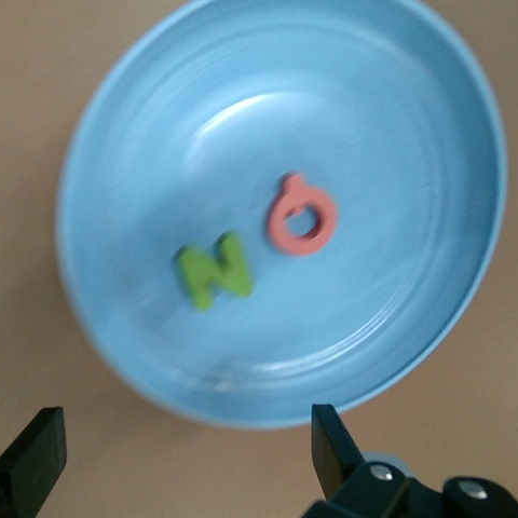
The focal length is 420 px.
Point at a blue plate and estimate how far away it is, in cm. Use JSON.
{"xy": [138, 163], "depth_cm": 17.8}
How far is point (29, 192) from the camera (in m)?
0.18
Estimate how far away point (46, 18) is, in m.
0.16
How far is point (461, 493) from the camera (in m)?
0.09
